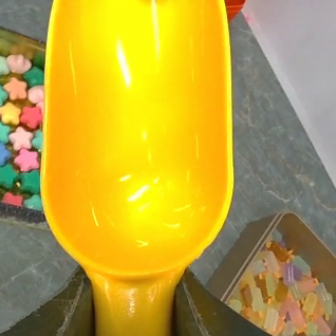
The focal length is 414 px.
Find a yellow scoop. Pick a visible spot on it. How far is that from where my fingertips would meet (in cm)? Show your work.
Where the fingertips would meet: pixel (135, 267), depth ~ 14.9 cm
Yellow scoop: pixel (138, 135), depth ~ 14.1 cm
Forward = object depth - fingertip depth = 14.1 - 14.9 = -0.8 cm
Right of the fingertips ~ 0.1 cm
Down from the fingertips ~ -4.6 cm
Straight-line distance = sqrt(forward**2 + right**2 + down**2) = sqrt((-0.8)**2 + 0.1**2 + (-4.6)**2) = 4.7 cm
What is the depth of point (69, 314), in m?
0.10
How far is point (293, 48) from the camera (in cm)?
60.3
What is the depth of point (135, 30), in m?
0.14
